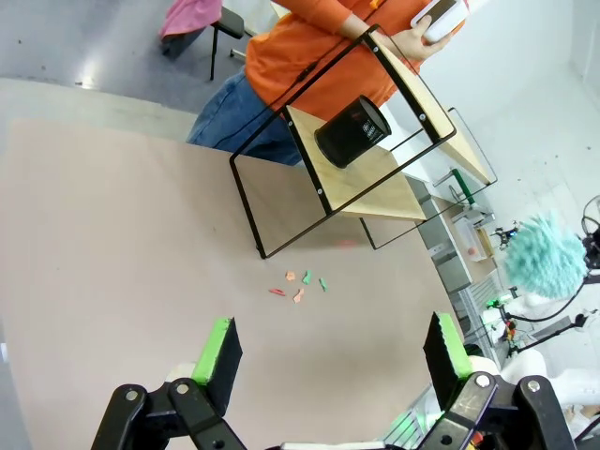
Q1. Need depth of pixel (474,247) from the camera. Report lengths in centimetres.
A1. 238.5

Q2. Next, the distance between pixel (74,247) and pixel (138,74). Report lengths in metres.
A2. 1.509

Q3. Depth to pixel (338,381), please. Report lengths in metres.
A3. 0.575

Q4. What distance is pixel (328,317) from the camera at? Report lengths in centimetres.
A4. 65.0

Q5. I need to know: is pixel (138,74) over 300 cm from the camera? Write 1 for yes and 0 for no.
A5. 0

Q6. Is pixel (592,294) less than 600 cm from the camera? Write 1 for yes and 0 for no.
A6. 1

